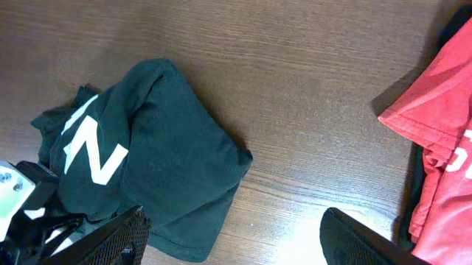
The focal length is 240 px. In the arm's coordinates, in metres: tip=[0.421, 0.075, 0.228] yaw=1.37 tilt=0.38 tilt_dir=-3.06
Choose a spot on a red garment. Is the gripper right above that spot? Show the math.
Red garment: pixel (428, 115)
Going straight down, the gripper lands at: (253, 146)
Offset right in the picture ≈ 0.209 m
Offset up in the picture ≈ 0.042 m
Picture right, in the arm's axes = (cos(yaw), sin(yaw)) = (cos(1.37), sin(1.37)) = (0.199, 0.980)
Picture up, in the arm's axes = (-sin(yaw), cos(yaw)) = (-0.980, 0.199)
Move = offset right · picture right + offset up · picture up = 0.209 · (0.199, 0.980) + 0.042 · (-0.980, 0.199) = (0.000, 0.213) m
Goal = tip + move = (0.421, 0.075) + (0.000, 0.213) = (0.421, 0.288) m
Length of the move = √(0.000² + 0.213²) = 0.213 m
Lined up (within 0.02 m)? 0.213 ≥ 0.02, so no
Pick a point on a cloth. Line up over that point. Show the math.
Cloth: pixel (138, 149)
Going straight down, the gripper lands at: (253, 146)
Offset right in the picture ≈ -0.128 m
Offset up in the picture ≈ 0.003 m
Picture right, in the arm's axes = (cos(yaw), sin(yaw)) = (cos(1.37), sin(1.37)) = (0.199, 0.980)
Picture up, in the arm's axes = (-sin(yaw), cos(yaw)) = (-0.980, 0.199)
Move = offset right · picture right + offset up · picture up = -0.128 · (0.199, 0.980) + 0.003 · (-0.980, 0.199) = (-0.028, -0.125) m
Goal = tip + move = (0.421, 0.075) + (-0.028, -0.125) = (0.393, -0.050) m
Length of the move = √((-0.028)² + (-0.125)²) = 0.128 m
Lined up before the move (within 0.02 m)? 0.128 ≥ 0.02, so no
